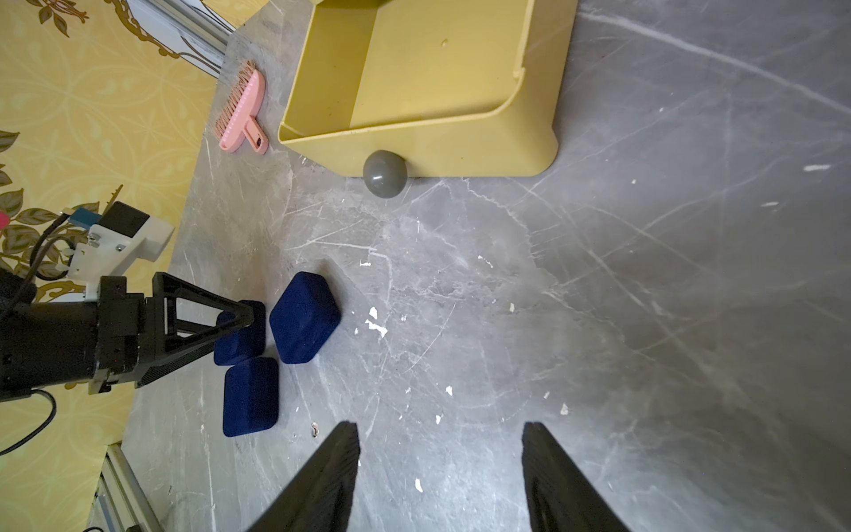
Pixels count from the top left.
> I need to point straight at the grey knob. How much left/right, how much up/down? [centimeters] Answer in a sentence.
In the plane normal to the approach direction, the tool must move to align with the grey knob by 3.2 centimetres to the left and 5.4 centimetres up.
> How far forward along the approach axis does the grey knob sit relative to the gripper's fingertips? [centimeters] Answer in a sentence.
In the gripper's forward direction, the gap from the tips to the grey knob measures 13.2 centimetres.
